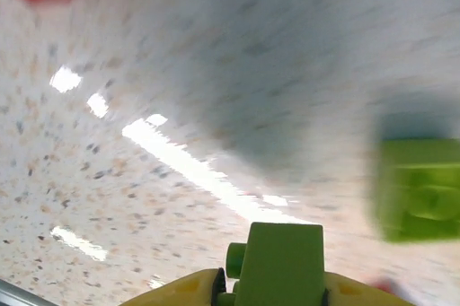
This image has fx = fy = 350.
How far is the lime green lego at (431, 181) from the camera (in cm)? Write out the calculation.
True size ≈ 3.5 cm
Opposite edges: (431, 139), (431, 240)
Size in pixels = 240 - 139 = 101 px
Distance from the camera = focal length * true size / size in pixels = 350 * 3.5 / 101 = 12.1 cm
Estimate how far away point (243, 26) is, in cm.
10.7
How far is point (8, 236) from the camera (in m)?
0.139
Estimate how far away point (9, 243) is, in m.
0.140
